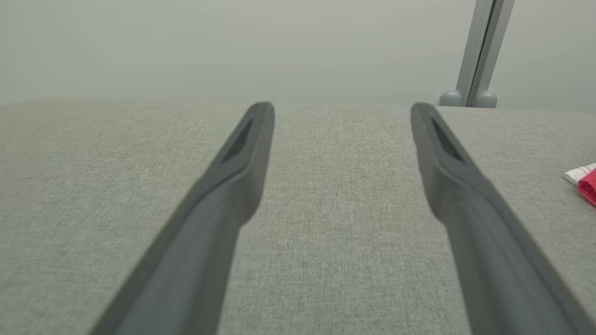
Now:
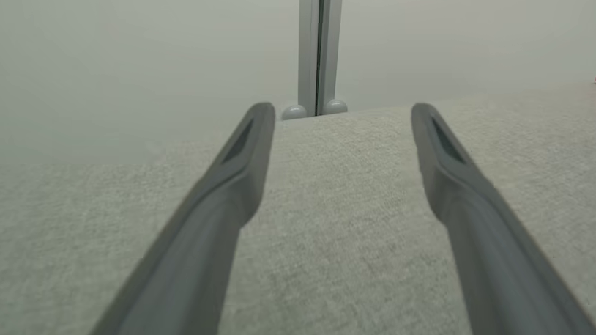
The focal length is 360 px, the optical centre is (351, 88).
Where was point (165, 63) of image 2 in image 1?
[366, 42]
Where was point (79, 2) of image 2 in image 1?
out of view
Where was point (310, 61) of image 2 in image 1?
[473, 55]
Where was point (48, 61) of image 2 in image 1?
[295, 30]
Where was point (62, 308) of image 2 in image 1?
[377, 167]
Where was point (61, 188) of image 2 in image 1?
[347, 114]
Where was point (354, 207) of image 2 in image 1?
[520, 161]
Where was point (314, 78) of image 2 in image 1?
[473, 70]
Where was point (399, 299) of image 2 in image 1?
[545, 206]
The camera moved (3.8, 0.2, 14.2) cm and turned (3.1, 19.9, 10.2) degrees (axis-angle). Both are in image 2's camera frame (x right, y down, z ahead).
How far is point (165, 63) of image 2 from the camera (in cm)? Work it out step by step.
Same point in image 1: (366, 42)
Lens distortion: small
With the camera's turn undone = (366, 42) rotated by (-3.1, -19.9, -10.2) degrees = (231, 69)
Shift in x = 231 - 165 = 66 px
Pixels from centre = 231 - 351 = -120 px
Depth = (focal length · move right - pixels from centre · move ahead) / shift = (360 · 3.8 - (-120) · 14.2) / 66 = (1368 - (-1704)) / 66 = 3072 / 66 = 46.5 cm
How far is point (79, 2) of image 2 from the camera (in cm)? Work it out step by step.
Same point in image 1: out of view, so can't triangulate
Depth by eye ≈ 40.0 cm
